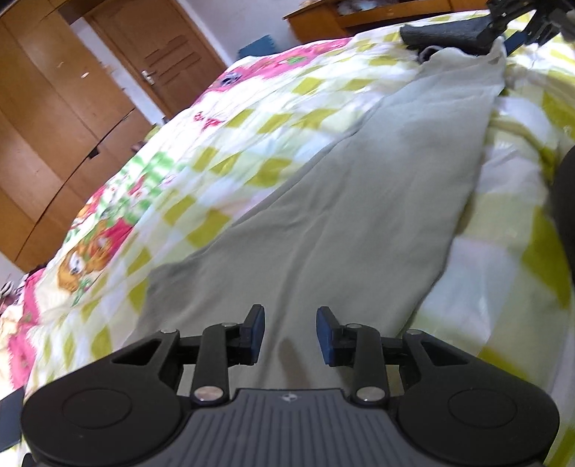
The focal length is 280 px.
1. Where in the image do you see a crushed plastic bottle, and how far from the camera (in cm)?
There isn't a crushed plastic bottle in this view.
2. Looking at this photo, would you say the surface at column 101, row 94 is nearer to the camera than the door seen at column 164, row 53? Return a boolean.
True
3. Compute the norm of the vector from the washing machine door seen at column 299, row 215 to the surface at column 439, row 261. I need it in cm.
The camera can't see the washing machine door from here.
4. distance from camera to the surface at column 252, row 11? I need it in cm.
About 186 centimetres.
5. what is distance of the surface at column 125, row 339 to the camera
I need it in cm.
26 centimetres, roughly.
